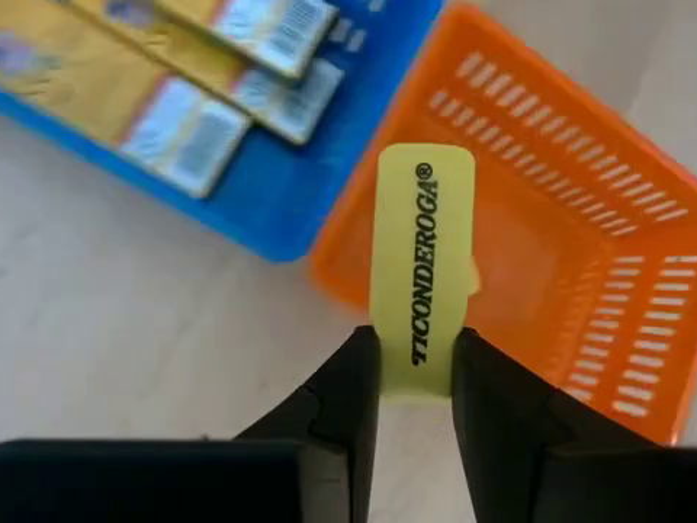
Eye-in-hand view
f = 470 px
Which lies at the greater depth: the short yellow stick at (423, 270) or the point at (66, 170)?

The point at (66, 170)

